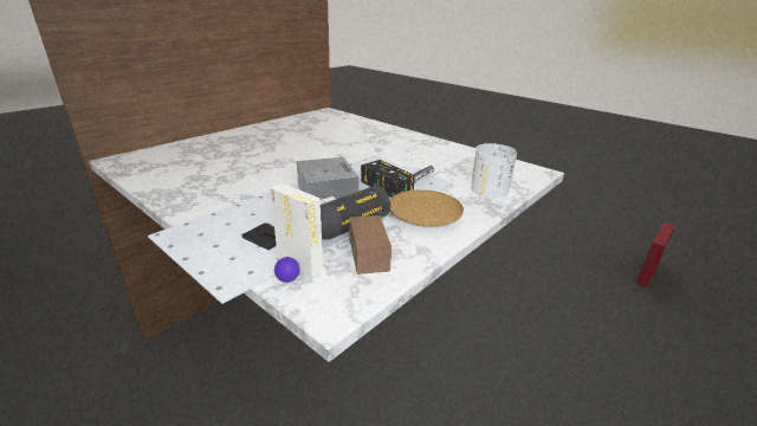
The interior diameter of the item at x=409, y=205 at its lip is 162 millimeters.
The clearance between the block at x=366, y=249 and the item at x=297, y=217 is 58 millimeters.
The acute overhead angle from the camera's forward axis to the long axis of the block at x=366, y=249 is 11 deg.
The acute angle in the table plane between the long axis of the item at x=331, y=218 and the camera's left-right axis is 43 deg.
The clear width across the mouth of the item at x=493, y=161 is 95 millimeters.
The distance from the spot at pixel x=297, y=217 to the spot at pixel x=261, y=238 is 166 millimeters.
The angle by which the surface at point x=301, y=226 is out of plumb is 0 deg.
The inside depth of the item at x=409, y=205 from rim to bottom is 13 millimeters.
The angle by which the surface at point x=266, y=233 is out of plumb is 88 deg.
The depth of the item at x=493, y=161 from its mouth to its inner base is 100 millimeters.
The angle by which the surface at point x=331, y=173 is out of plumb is 89 deg.
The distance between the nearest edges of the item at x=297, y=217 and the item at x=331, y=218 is 12 millimeters.
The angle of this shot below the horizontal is 28 deg.
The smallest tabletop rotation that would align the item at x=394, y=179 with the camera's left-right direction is 49 deg.
